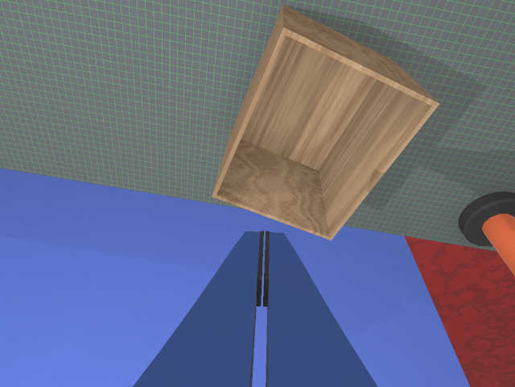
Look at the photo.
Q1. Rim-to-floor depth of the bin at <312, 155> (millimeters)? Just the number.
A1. 131

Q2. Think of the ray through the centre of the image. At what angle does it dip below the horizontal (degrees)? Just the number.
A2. 54

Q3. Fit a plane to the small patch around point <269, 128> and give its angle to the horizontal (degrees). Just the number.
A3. 0

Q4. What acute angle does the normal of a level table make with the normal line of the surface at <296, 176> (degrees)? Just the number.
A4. 90

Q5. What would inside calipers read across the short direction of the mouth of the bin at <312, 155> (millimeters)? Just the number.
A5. 126

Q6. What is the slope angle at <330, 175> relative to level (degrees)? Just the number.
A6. 90

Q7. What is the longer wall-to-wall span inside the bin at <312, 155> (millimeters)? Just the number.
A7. 155

